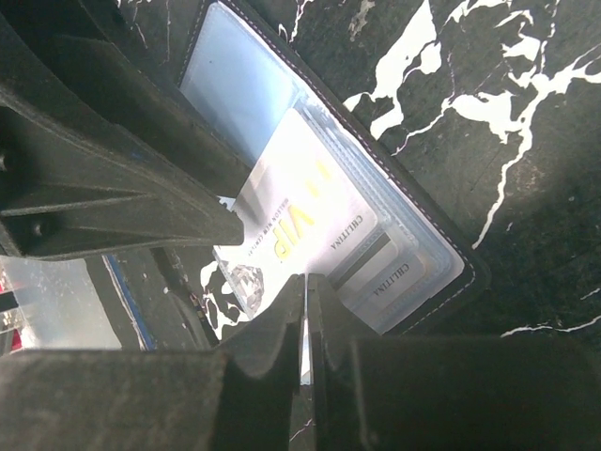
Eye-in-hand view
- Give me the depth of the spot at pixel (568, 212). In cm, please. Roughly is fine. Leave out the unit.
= 10
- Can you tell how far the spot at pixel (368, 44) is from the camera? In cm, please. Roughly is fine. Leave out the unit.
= 13
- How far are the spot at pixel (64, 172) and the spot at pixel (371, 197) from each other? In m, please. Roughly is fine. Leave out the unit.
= 0.10
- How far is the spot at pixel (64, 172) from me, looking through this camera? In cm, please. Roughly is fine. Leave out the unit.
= 14
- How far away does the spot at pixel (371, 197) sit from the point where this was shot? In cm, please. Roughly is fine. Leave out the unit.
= 13
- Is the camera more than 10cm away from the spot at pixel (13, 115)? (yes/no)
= Yes.
